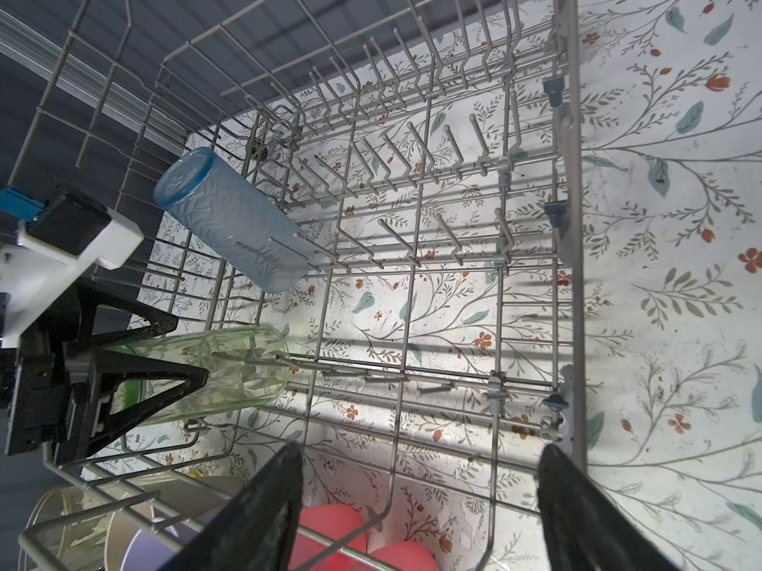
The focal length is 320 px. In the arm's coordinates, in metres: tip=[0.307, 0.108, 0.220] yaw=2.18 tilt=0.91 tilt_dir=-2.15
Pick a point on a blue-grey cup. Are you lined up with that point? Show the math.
Blue-grey cup: at (232, 221)
Where the gripper would land if lowered vertically: (518, 426)
Error right in the image ≈ -0.226 m
Error up in the image ≈ 0.167 m
Image right, in the arm's axes = (cos(yaw), sin(yaw)) = (cos(2.18), sin(2.18)) = (-0.572, 0.820)
Image up, in the arm's axes = (-sin(yaw), cos(yaw)) = (-0.820, -0.572)
Move = error right * image right + error up * image up = -0.226 * (-0.572, 0.820) + 0.167 * (-0.820, -0.572) = (-0.008, -0.281) m
New position = tip + move = (0.307, 0.108) + (-0.008, -0.281) = (0.299, -0.173) m
Length of the move = sqrt((-0.008)^2 + (-0.281)^2) = 0.281 m
Lined up (within 0.02 m)? 0.281 >= 0.02, so no
